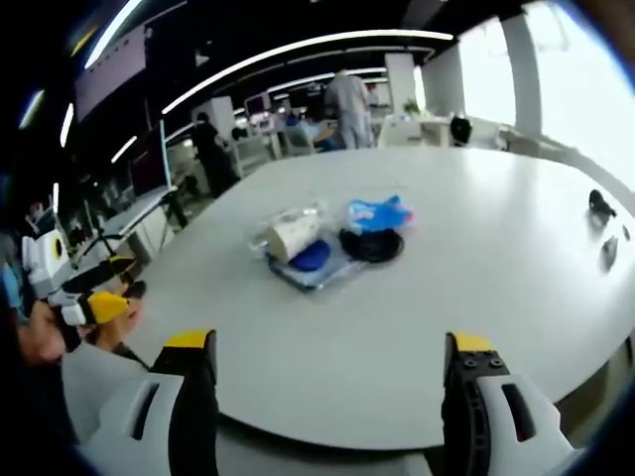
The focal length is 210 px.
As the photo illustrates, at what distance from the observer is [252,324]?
263 millimetres

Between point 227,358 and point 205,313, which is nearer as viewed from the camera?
point 227,358

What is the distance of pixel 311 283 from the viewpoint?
0.291 metres

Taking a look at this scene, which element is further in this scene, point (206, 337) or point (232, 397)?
point (232, 397)

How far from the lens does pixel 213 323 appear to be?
269mm

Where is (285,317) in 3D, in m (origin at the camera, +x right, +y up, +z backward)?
(-0.059, -0.105, -0.267)

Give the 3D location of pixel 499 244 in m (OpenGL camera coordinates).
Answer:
(0.319, -0.007, -0.295)

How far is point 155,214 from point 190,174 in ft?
8.910

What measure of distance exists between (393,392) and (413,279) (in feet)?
0.541

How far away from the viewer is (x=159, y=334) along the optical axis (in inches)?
9.84

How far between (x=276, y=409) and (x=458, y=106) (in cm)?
516.5

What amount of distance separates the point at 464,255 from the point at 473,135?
7.580 feet

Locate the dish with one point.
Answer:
[371, 244]

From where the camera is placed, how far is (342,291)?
0.292 m

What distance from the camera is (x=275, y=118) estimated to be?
3.164 meters

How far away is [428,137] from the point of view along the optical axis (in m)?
3.831

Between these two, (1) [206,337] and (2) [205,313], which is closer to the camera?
(1) [206,337]

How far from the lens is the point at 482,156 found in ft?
2.483
